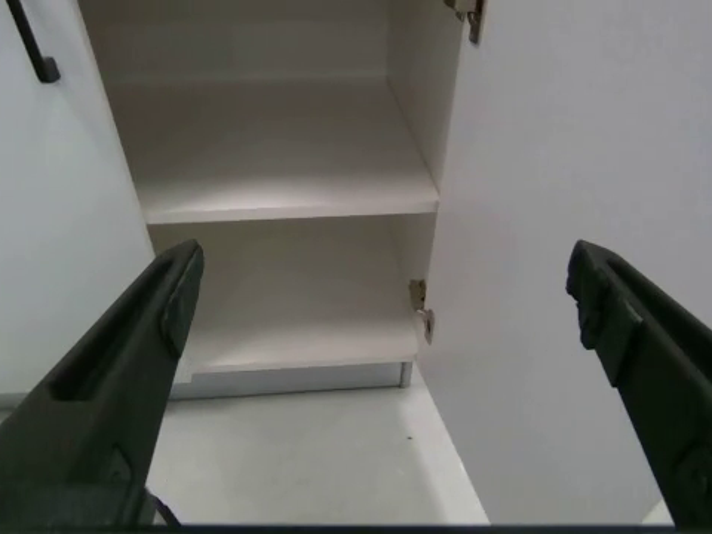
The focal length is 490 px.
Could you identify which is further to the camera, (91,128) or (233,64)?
(233,64)

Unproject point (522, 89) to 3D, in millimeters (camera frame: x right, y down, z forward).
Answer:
(139, -149, 405)

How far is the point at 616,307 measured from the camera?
0.331 feet

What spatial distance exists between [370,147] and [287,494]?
0.539m

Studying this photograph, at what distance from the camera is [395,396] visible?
2.821 ft

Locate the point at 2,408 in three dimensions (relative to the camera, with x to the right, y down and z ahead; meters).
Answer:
(-0.618, 0.247, 0.834)

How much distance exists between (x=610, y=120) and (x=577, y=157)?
0.130 ft

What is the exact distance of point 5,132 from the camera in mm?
494

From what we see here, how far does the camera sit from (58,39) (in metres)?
0.443

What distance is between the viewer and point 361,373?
0.853 meters

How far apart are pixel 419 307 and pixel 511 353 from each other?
25.0cm

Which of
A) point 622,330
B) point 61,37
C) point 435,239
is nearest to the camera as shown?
point 622,330

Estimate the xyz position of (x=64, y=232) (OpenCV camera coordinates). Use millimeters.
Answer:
(-350, -42, 575)

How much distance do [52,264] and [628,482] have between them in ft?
2.138

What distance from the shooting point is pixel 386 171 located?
0.665m

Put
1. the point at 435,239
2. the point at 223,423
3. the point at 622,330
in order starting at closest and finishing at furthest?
the point at 622,330
the point at 435,239
the point at 223,423

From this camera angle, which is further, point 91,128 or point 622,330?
point 91,128

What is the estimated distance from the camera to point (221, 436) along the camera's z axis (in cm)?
80.8

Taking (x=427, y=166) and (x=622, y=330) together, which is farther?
(x=427, y=166)

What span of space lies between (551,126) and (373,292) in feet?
1.705

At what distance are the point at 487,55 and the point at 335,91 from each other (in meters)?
0.484

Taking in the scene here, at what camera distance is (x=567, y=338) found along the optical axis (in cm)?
39.4

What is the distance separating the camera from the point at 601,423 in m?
0.366
